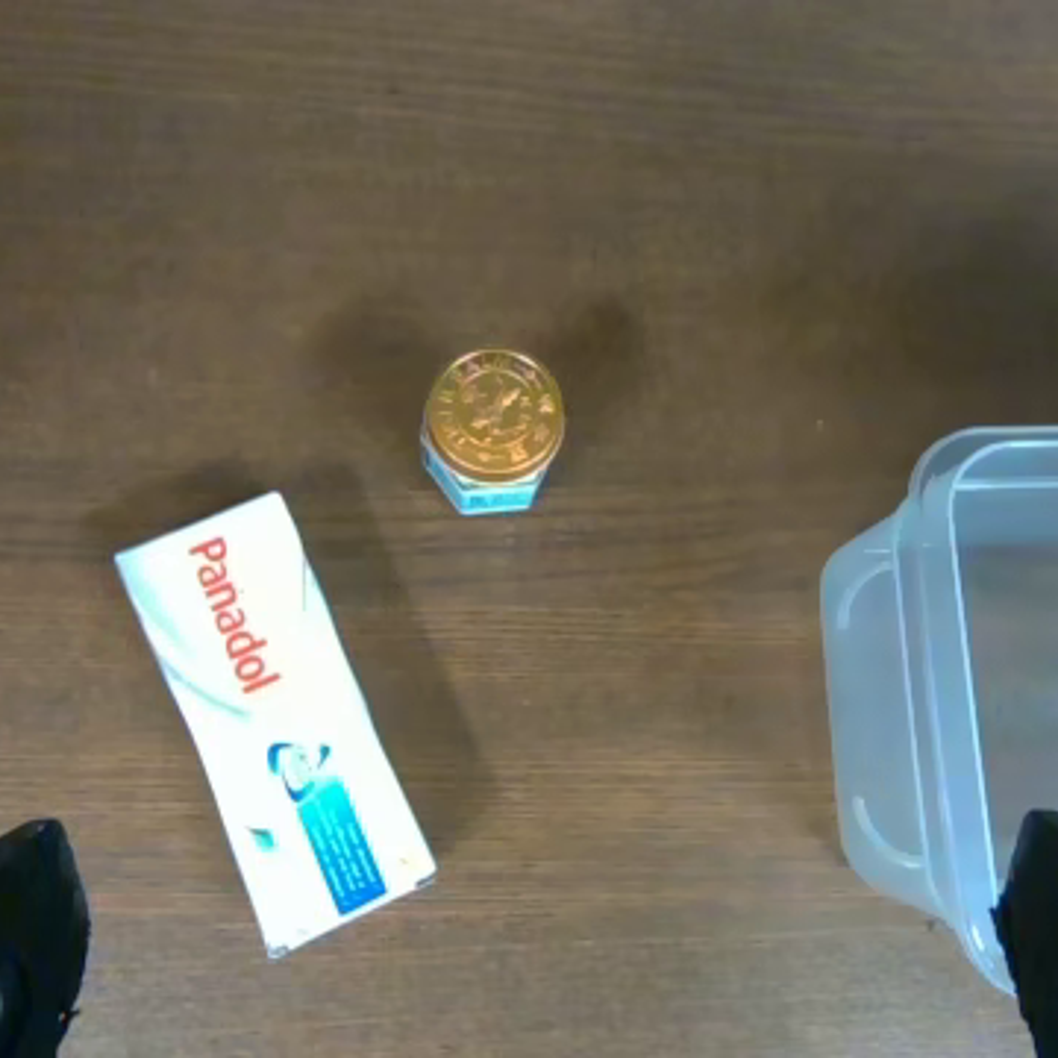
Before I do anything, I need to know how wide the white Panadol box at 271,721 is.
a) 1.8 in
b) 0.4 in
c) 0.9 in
a
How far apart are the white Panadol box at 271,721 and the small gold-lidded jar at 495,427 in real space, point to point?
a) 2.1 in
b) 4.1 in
b
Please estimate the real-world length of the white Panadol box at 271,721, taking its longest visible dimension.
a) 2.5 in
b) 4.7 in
b
